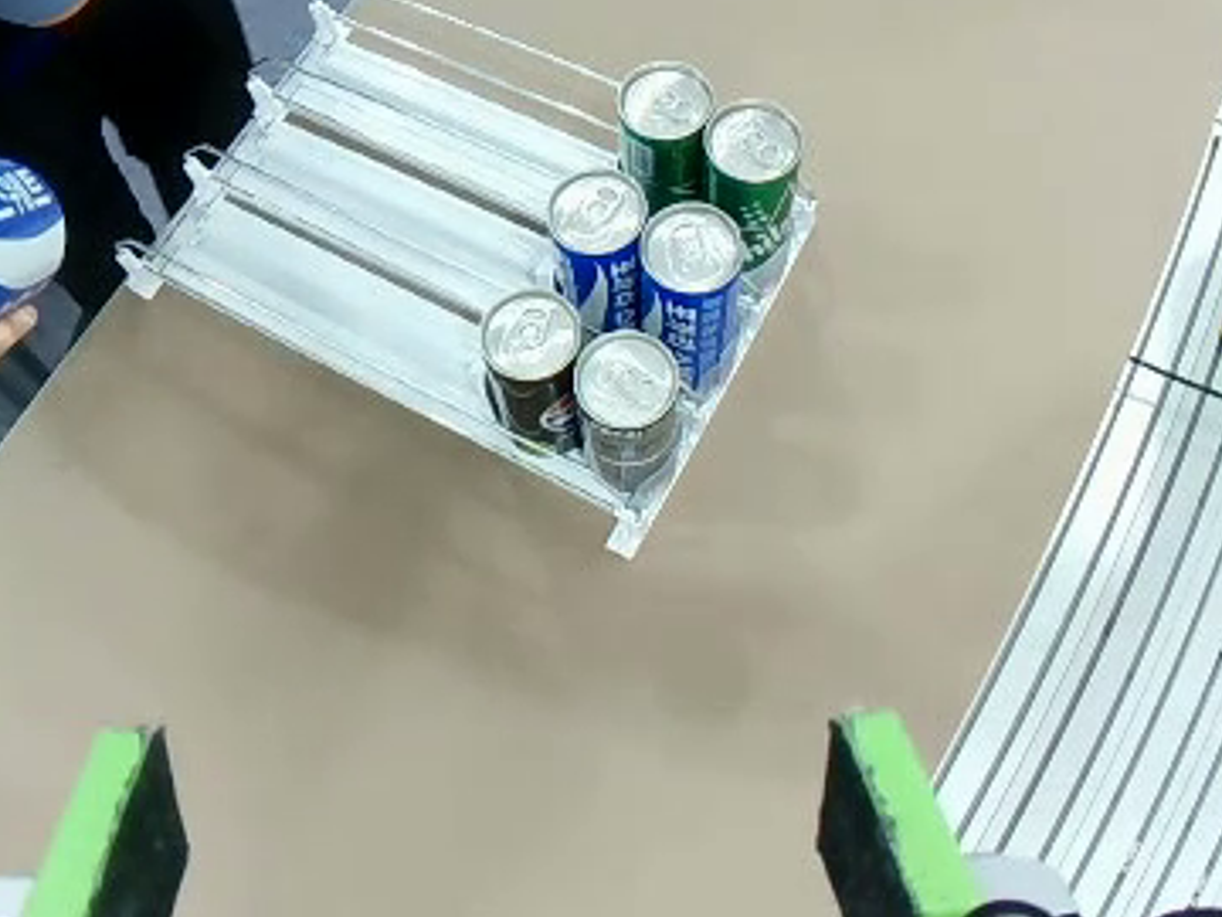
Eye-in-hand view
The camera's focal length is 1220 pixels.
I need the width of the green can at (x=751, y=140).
Looks like 46 mm.
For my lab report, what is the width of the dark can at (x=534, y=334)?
About 42 mm across.
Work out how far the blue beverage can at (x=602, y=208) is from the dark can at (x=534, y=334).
Just about 73 mm.
